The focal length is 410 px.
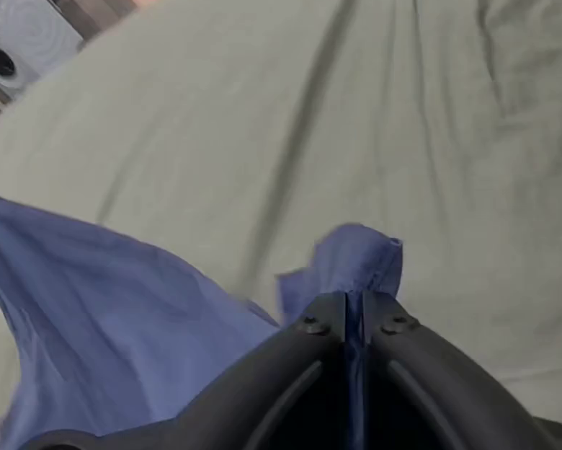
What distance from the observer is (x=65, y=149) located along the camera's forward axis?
0.682 meters

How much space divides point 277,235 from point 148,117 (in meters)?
0.325

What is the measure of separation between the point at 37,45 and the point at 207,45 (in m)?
2.877

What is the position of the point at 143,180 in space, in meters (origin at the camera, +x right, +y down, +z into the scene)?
(-0.163, -0.047, 0.473)

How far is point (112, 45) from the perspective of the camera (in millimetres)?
835

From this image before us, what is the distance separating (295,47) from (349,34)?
6.9 cm

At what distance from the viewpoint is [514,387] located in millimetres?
188

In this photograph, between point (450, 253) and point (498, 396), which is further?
point (450, 253)

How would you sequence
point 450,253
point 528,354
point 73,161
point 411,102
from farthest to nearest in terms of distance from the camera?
point 73,161, point 411,102, point 450,253, point 528,354

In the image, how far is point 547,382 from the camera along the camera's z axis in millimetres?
178

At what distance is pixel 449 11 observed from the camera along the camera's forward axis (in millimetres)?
323

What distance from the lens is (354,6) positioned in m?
0.407

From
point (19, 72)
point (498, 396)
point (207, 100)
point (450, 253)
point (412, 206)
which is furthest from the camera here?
point (19, 72)

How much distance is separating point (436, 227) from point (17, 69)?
3.378m

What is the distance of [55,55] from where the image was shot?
2.748 metres

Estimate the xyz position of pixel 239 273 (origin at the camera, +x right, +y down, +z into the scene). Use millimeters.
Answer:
(-33, 39, 330)

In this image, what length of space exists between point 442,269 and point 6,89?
3.628 m

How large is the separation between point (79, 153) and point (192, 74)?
0.816ft

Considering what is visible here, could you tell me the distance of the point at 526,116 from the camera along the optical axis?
24.1 cm

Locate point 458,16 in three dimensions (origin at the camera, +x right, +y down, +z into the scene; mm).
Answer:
(161, -186, 314)

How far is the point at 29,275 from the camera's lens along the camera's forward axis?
1.103 feet

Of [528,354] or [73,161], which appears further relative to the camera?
[73,161]

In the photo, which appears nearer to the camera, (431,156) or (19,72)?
(431,156)
